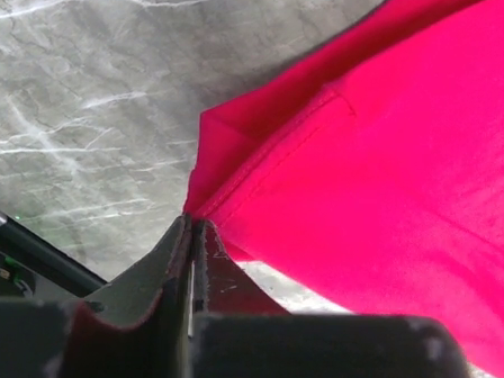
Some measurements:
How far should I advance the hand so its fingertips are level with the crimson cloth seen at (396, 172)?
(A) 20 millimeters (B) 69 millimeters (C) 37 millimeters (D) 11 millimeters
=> (B) 69 millimeters
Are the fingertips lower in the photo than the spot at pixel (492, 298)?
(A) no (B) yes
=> (A) no
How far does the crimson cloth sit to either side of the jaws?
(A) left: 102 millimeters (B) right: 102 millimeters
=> (B) right: 102 millimeters
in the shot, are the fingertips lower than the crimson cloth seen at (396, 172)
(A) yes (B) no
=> (A) yes
